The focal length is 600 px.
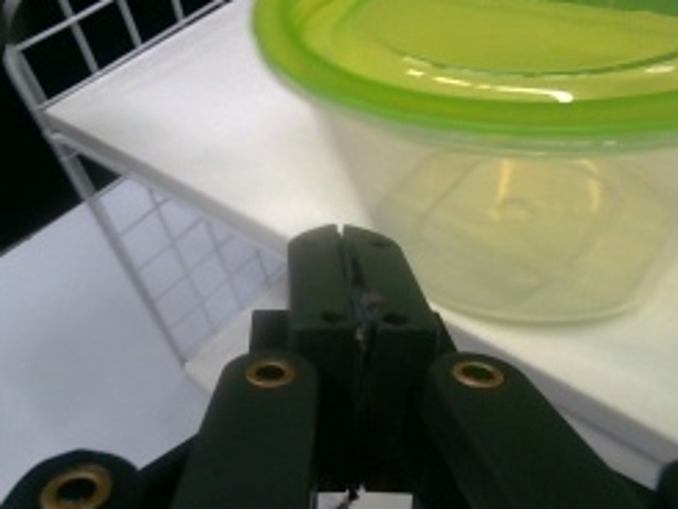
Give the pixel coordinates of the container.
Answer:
[549,128]

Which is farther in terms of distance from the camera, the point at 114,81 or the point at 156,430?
the point at 156,430

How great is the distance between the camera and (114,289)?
442 mm

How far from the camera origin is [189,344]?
1.266ft

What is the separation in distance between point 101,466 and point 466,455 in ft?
0.123

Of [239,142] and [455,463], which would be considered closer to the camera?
[455,463]

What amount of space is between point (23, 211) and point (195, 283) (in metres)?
0.265

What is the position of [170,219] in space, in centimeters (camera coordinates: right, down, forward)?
(-14.2, -2.9, 49.2)

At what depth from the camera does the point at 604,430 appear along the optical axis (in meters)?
0.104

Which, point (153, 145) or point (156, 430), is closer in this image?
point (153, 145)

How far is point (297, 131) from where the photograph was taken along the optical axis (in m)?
0.206

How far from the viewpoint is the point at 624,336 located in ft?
0.372

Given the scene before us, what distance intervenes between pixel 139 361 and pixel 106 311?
0.195ft

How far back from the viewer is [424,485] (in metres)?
0.076

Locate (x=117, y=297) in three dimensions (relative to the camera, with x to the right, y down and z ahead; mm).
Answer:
(-166, 32, 436)

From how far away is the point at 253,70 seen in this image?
243mm

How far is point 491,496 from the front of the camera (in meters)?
0.057

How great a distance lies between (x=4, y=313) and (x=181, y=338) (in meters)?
0.161
